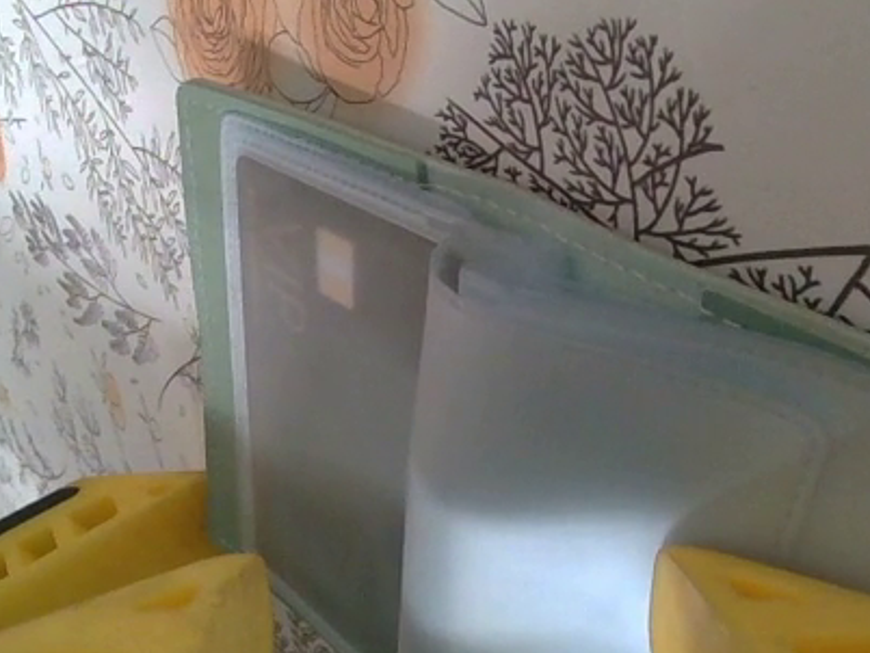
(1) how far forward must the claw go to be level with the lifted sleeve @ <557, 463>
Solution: 0.4 inches.
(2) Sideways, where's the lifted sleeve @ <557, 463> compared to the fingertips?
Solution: 0.4 inches to the right.
